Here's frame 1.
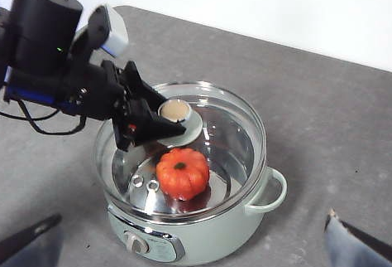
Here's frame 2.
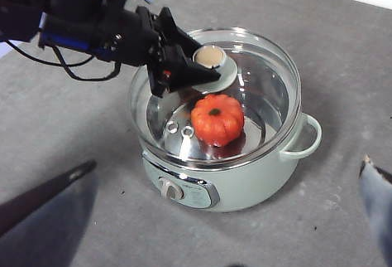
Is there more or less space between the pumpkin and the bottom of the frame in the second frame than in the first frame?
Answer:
more
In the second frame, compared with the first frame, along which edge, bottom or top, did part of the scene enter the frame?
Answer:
bottom
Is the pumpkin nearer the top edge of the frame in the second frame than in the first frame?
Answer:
yes
